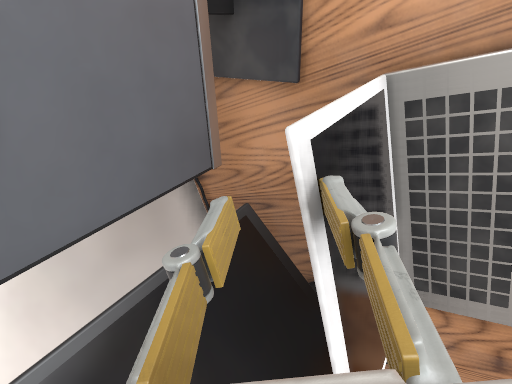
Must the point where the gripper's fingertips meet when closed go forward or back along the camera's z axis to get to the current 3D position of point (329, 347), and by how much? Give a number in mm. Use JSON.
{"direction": "forward", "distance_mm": 36}

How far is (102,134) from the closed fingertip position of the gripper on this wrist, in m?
0.156

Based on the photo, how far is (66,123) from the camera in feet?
0.685

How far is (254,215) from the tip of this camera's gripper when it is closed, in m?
0.225

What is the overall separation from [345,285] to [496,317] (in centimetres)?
25.2

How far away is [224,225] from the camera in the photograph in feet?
0.529

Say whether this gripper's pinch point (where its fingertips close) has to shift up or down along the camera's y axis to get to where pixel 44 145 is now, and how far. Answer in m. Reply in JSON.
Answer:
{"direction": "up", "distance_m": 0.046}

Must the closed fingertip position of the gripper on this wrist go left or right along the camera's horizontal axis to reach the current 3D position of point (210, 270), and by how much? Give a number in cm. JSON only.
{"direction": "left", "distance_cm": 3.4}

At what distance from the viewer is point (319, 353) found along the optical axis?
1.177 ft

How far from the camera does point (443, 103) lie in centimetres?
28.4

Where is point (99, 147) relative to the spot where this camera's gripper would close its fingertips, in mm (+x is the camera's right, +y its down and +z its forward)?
(-134, -49, 61)

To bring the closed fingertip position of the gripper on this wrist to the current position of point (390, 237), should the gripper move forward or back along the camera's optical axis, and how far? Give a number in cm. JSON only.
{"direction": "back", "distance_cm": 5.6}

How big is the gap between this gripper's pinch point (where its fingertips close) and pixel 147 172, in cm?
15.7

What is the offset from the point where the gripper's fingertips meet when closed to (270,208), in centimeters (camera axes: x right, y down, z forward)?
(1.1, 1.2, 31.2)

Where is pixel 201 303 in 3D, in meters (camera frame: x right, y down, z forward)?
(-0.023, 0.047, 0.128)

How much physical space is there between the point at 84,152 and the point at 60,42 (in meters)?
0.073

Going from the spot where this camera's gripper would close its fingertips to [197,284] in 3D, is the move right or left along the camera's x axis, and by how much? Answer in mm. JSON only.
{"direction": "left", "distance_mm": 37}

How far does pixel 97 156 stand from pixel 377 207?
0.246 m

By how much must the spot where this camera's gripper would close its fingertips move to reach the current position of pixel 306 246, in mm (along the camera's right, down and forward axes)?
(67, 71, 303)

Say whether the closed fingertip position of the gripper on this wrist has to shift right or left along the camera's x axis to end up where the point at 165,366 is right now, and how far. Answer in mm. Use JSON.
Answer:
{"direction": "left", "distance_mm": 38}
